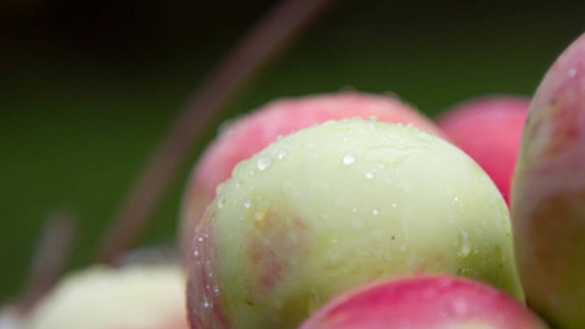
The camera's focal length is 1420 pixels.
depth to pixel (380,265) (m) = 0.274
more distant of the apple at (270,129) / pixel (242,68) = pixel (242,68)
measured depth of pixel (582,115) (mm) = 262
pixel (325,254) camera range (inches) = 10.8
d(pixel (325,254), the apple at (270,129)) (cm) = 8.8
